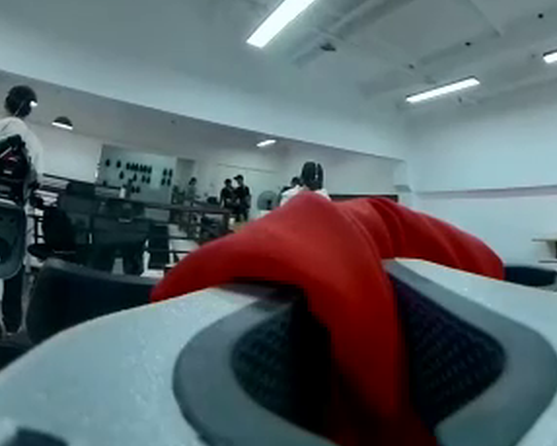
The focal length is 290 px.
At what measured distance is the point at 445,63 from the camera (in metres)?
3.408

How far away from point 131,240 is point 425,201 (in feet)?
16.439

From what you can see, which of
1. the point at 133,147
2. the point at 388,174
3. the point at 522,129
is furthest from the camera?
the point at 133,147

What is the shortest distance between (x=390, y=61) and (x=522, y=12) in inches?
80.09

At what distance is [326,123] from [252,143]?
2.348 meters

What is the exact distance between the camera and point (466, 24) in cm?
257.9

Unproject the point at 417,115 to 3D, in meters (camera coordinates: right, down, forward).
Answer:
(2.814, -2.090, 5.249)

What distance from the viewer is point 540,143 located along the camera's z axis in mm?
3256

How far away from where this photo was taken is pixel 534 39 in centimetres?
216.1

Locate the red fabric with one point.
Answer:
[365, 369]

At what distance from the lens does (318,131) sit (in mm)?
4706

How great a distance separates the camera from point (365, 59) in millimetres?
3987

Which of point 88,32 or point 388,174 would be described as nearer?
point 88,32

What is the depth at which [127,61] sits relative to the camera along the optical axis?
348.8cm

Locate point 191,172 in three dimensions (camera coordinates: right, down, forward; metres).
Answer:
(-2.115, -1.142, 7.253)

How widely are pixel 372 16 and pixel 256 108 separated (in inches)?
86.70

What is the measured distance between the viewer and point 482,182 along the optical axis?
14.064 ft

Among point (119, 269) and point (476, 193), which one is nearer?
point (119, 269)
